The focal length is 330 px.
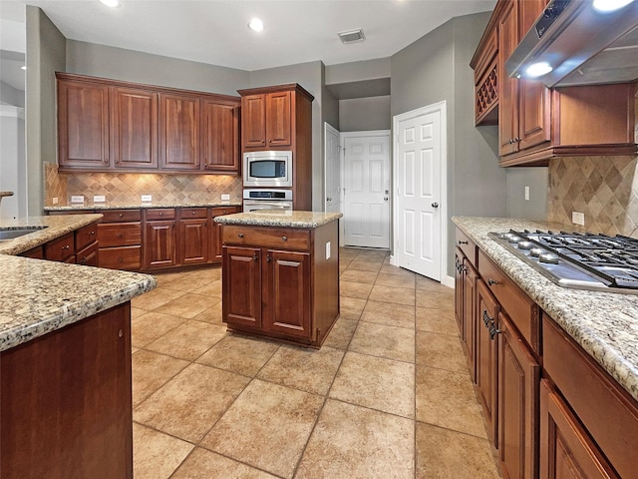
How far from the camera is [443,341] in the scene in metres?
2.40

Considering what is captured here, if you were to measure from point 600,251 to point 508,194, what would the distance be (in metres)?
2.51

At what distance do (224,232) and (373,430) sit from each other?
162cm

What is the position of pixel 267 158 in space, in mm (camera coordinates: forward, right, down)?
(4578, -722, -1142)

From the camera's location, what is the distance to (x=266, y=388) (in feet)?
6.06

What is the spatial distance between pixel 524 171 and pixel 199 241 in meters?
3.90

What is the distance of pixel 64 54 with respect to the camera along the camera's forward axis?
403cm

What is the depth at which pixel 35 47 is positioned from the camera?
3.48 meters

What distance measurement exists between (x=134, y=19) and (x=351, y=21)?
8.02 feet

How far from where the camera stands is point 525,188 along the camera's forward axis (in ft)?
9.59

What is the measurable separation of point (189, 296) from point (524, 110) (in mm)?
3285

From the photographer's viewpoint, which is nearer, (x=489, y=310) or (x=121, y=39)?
(x=489, y=310)

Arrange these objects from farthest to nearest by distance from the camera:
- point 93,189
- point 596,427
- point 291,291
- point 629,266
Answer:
point 93,189, point 291,291, point 629,266, point 596,427

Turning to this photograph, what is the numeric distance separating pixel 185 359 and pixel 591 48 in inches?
102

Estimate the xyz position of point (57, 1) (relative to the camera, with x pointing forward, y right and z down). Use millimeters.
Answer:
(3326, -2673, -2429)

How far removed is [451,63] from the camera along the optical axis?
11.7 feet

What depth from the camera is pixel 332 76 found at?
16.3ft

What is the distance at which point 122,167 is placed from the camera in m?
4.24

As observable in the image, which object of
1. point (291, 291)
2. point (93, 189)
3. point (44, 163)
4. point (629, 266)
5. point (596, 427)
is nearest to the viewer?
point (596, 427)

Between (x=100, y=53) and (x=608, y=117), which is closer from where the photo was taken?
(x=608, y=117)

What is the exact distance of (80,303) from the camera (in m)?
0.67

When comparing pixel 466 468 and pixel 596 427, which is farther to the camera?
pixel 466 468

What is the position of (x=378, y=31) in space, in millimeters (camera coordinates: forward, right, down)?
(3898, 710, -2489)
